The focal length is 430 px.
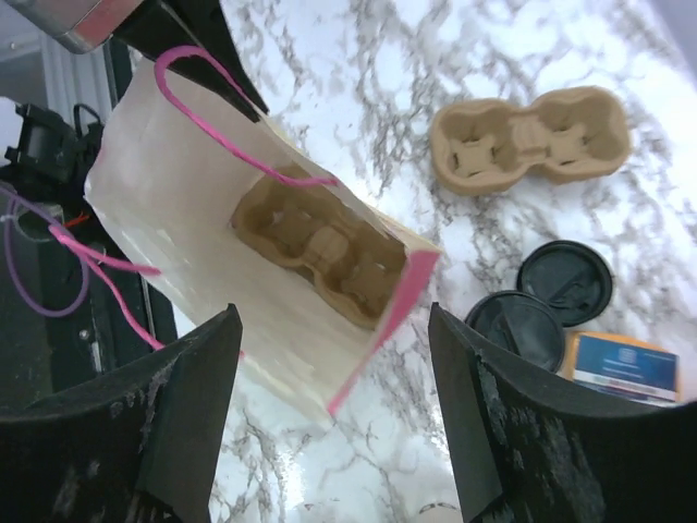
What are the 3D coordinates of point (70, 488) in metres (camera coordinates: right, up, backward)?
(-0.041, -0.032, -0.061)

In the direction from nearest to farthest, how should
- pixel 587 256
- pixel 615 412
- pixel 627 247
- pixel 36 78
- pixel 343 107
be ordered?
pixel 615 412
pixel 587 256
pixel 627 247
pixel 343 107
pixel 36 78

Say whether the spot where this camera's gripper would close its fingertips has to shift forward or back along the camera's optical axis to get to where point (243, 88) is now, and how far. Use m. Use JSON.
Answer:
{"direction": "forward", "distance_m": 0.099}

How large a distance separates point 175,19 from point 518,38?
528mm

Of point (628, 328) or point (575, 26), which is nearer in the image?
point (628, 328)

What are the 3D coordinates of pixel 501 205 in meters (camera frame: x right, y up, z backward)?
(0.183, 0.071, -0.521)

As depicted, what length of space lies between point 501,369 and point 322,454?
431mm

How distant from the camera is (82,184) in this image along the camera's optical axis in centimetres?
51.2

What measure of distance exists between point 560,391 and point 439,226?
454mm

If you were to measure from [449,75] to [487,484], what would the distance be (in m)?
0.57

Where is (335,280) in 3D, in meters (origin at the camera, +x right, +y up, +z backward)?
(-0.017, -0.018, -0.469)

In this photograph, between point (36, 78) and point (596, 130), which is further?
point (36, 78)

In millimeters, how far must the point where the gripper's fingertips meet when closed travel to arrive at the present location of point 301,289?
324

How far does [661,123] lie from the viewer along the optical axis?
52.9cm

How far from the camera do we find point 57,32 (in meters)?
0.12

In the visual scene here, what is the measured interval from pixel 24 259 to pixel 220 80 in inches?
19.16

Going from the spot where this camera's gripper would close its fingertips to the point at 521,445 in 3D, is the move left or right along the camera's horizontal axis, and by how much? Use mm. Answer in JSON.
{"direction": "right", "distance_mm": 34}

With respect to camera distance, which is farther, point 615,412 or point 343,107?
point 343,107

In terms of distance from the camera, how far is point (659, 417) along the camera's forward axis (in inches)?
1.63

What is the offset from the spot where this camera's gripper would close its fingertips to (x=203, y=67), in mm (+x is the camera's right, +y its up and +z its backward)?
(-70, 121, -70)

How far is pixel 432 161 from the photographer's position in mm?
481

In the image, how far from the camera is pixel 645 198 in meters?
0.51

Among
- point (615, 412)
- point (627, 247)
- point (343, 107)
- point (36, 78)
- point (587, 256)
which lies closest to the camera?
point (615, 412)

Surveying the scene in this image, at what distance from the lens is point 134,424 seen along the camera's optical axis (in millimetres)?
76

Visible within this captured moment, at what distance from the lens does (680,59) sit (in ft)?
1.79

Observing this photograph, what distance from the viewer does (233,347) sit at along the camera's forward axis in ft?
0.46

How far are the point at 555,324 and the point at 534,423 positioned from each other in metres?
0.34
